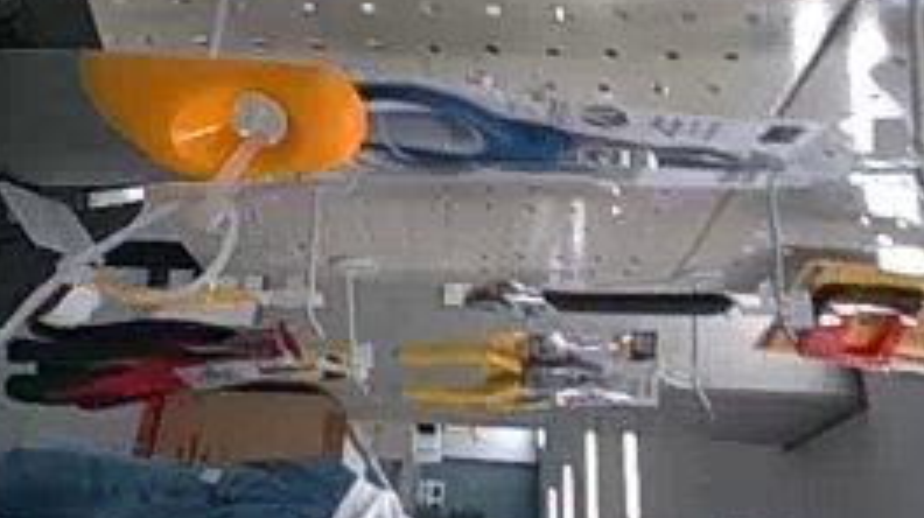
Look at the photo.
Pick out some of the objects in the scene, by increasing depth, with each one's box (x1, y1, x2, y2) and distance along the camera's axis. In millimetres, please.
- blue handled pliers: [360, 84, 746, 172]; 284 mm
- black handled tool: [466, 280, 735, 315]; 419 mm
- black tool handle: [542, 290, 735, 315]; 429 mm
- black tool handle: [812, 284, 924, 315]; 541 mm
- black tool handle: [32, 318, 238, 346]; 559 mm
- red black pliers: [4, 318, 304, 410]; 562 mm
- yellow packaged tool: [399, 332, 658, 413]; 575 mm
- brown cardboard box: [140, 388, 346, 466]; 2834 mm

